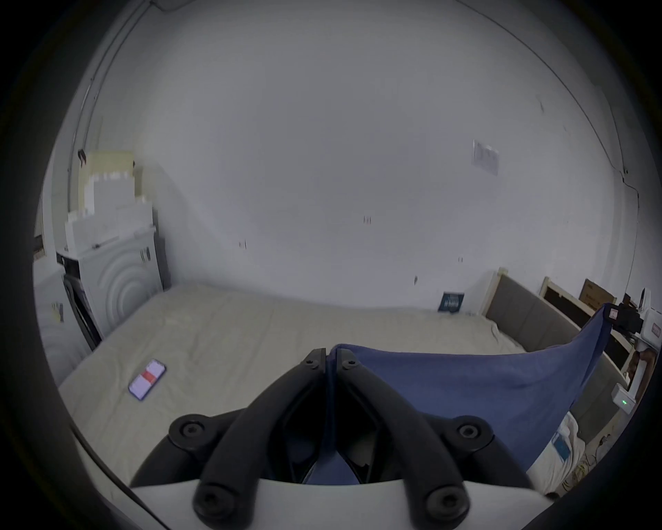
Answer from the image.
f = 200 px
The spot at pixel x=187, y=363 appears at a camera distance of 50.0 cm.
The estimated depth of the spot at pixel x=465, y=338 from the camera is 79.9 cm.
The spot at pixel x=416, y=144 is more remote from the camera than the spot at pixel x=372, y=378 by 72.4 cm.
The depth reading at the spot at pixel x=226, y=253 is 101.6 cm.
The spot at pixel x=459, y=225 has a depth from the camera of 94.0 cm.
